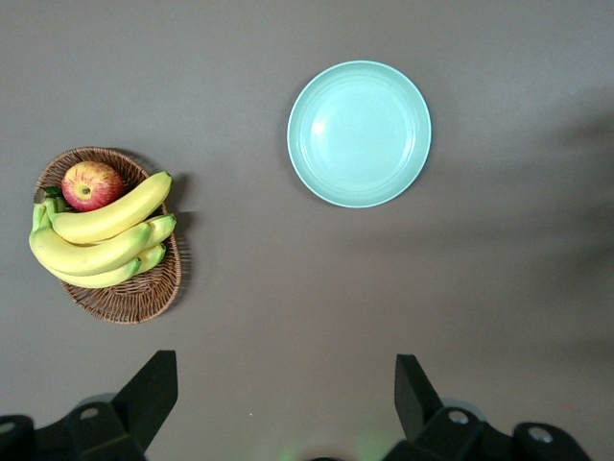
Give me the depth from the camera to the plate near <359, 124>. approximately 0.530m
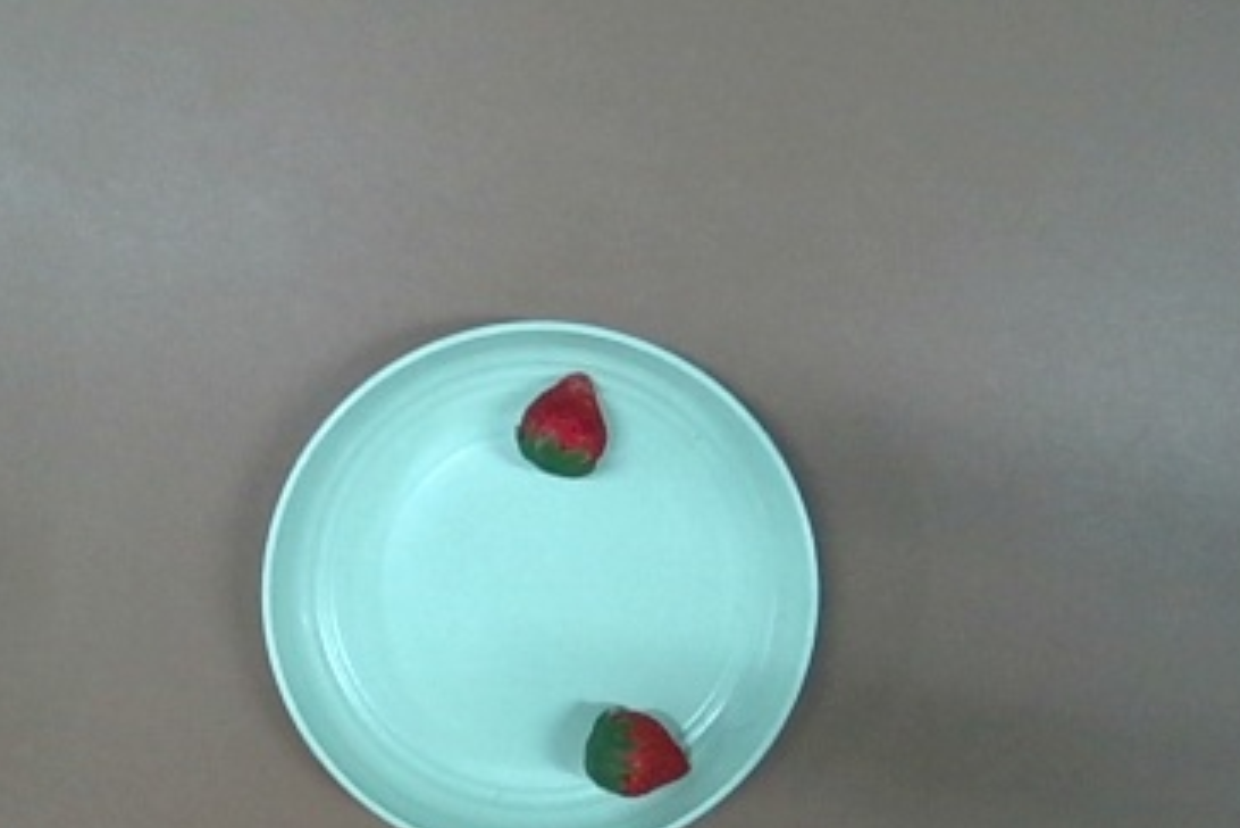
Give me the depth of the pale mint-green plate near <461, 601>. approximately 0.495m
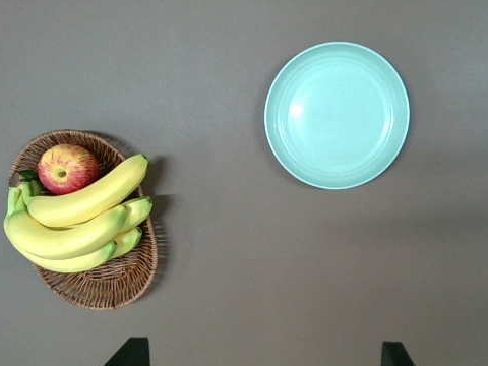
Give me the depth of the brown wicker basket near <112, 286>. approximately 0.631m
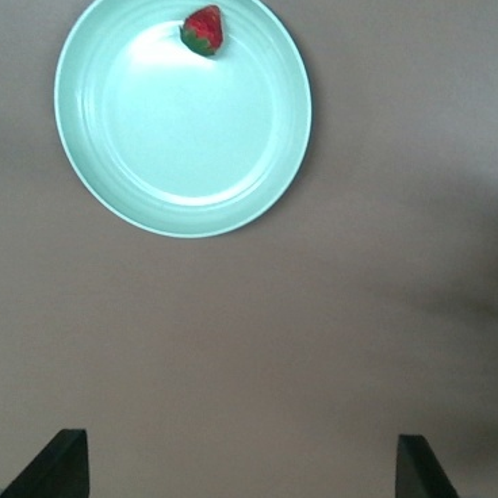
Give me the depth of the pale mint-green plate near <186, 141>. approximately 0.430m
